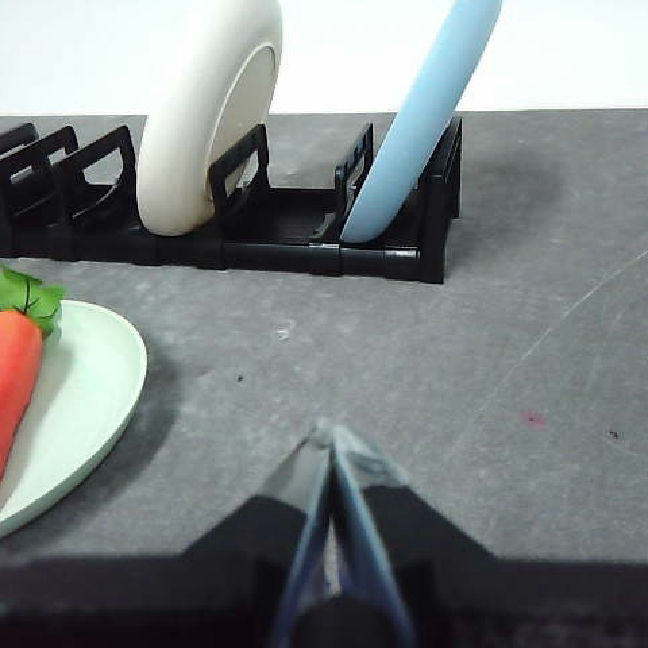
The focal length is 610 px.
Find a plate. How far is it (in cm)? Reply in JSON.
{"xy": [423, 118], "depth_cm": 33.2}
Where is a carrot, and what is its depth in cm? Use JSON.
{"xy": [8, 320], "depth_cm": 34.0}
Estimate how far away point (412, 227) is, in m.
0.433
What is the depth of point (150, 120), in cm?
36.5
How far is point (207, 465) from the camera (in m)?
0.294
